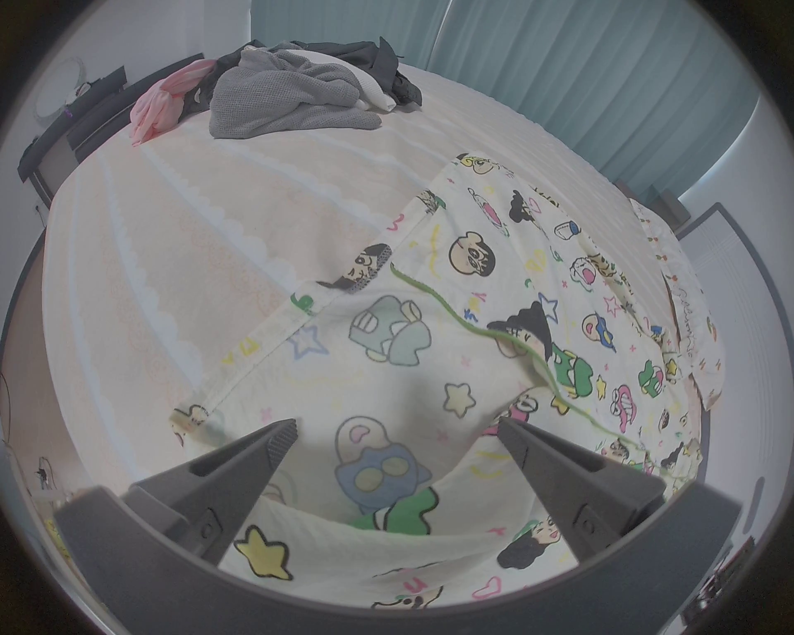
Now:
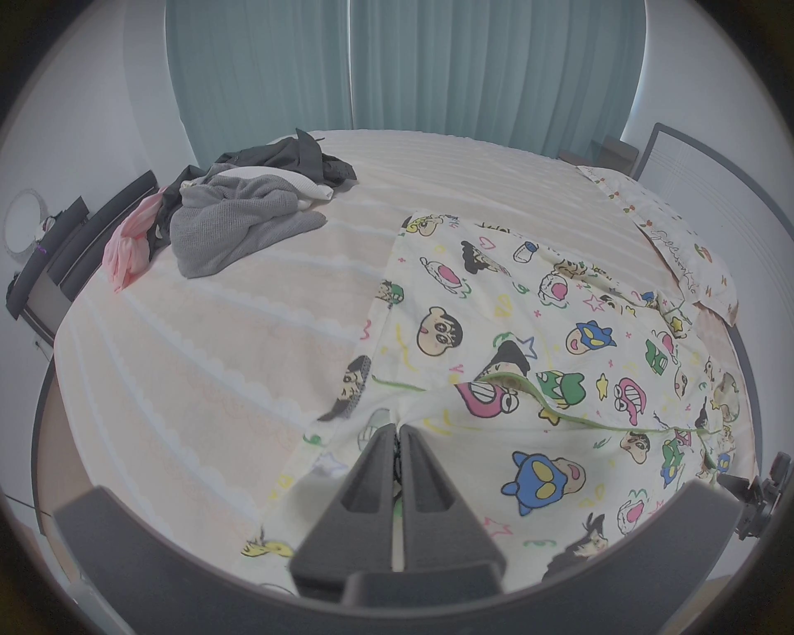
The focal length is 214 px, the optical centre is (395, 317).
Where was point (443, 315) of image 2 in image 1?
[479, 243]
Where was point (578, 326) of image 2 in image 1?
[596, 314]
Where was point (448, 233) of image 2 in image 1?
[501, 179]
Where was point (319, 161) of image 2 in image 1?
[392, 73]
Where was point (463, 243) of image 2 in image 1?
[514, 192]
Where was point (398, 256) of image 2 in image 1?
[447, 176]
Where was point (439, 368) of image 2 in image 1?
[462, 287]
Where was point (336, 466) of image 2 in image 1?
[313, 347]
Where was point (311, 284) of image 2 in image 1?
[348, 168]
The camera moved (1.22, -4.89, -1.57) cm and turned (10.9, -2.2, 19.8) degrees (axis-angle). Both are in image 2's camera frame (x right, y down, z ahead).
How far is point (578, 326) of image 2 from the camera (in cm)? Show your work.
In image 1: (596, 314)
Lens distortion: too large to triangulate
Estimated depth ≈ 17.4 cm
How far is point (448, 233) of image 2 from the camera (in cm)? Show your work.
In image 1: (501, 179)
Lens distortion: too large to triangulate
Estimated depth ≈ 24.1 cm
